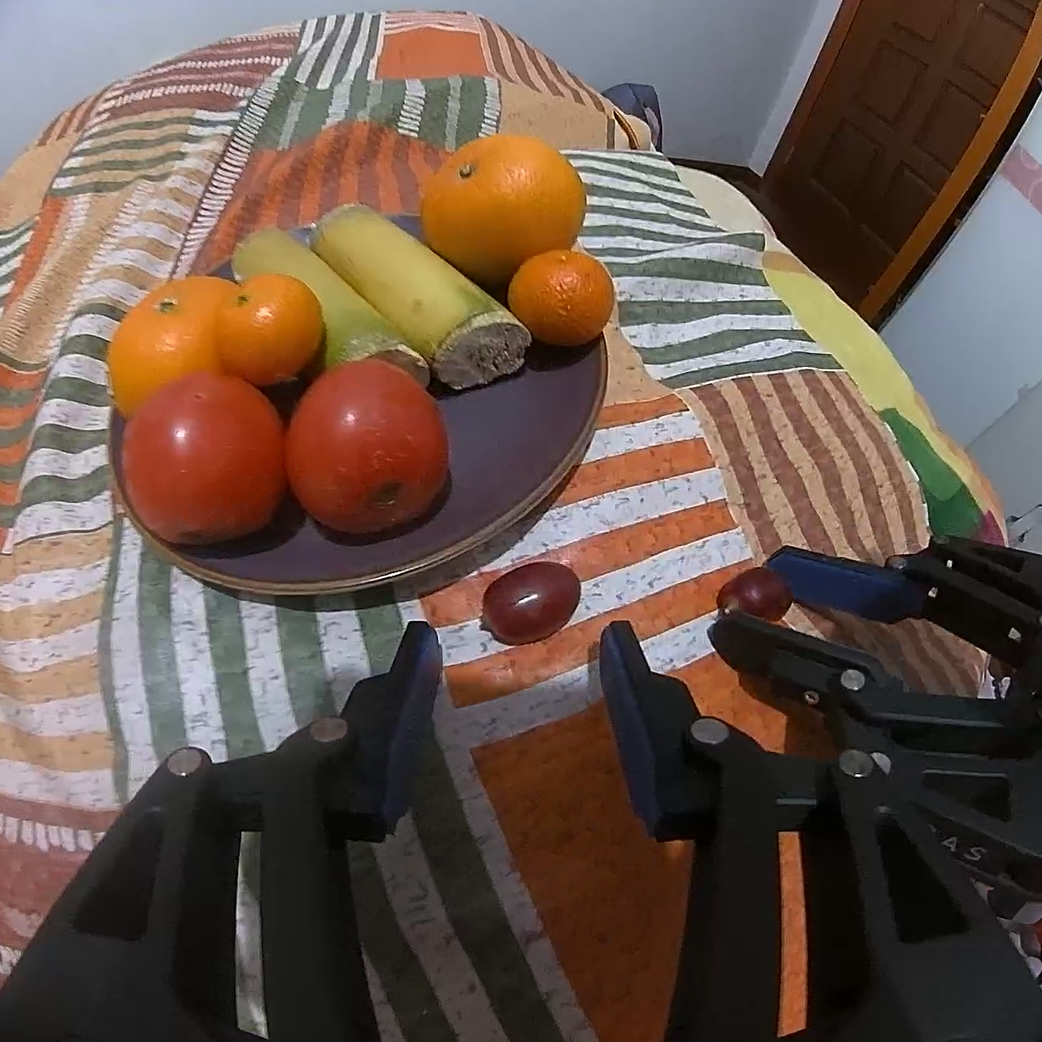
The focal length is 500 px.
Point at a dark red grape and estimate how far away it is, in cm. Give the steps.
Pixel: (532, 602)
Edge pixels: (484, 626), (578, 579)
Span in pixels = √((578 - 484)² + (626 - 579)²) = 105 px
Real span ≈ 2.9 cm
Depth = focal length · real span / span in pixels = 500 · 2.9 / 105 = 13.8 cm
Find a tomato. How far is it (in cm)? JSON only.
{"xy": [368, 439], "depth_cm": 11.4}
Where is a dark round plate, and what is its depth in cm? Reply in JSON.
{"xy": [518, 432], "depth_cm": 16.3}
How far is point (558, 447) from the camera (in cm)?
15.2
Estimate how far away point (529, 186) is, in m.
0.155
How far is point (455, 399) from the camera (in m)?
0.174
